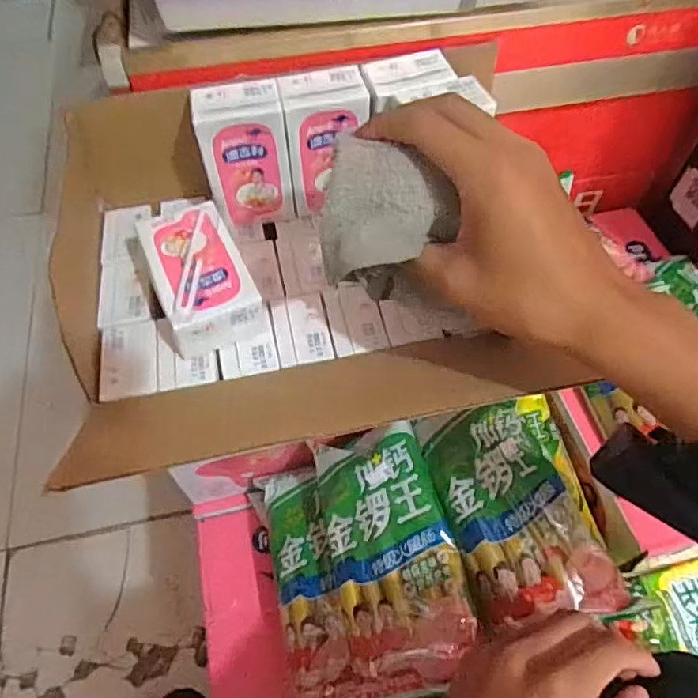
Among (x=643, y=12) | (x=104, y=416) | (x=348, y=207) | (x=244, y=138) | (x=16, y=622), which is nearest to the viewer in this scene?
(x=348, y=207)

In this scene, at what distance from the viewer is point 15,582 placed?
0.864 m

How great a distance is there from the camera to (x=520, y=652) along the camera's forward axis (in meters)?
0.286

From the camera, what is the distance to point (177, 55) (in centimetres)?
42.1

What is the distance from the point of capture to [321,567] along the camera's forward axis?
0.468 meters

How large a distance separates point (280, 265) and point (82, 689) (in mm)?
728

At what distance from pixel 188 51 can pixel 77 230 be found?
0.170 m

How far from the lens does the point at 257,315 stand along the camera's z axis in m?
0.390

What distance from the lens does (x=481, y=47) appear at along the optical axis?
0.445 m

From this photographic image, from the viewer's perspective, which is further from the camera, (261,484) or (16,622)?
(16,622)

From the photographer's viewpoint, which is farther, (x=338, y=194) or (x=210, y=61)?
(x=210, y=61)

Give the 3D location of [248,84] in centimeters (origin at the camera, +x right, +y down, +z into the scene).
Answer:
(-7.5, -19.6, 40.6)

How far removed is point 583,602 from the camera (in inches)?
15.23

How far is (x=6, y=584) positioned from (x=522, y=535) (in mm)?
840

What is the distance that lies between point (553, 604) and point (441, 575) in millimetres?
79

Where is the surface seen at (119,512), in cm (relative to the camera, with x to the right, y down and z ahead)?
(-40.4, 28.8, 96.1)

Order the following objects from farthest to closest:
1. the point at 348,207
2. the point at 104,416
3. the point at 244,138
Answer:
the point at 244,138
the point at 104,416
the point at 348,207

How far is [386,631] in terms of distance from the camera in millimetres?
402

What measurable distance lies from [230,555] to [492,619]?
0.870 ft

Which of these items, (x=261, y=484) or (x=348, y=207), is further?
(x=261, y=484)

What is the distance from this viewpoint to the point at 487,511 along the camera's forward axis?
41.5cm

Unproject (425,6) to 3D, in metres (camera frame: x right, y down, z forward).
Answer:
(0.057, -0.257, 0.412)

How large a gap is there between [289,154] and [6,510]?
83.4 cm
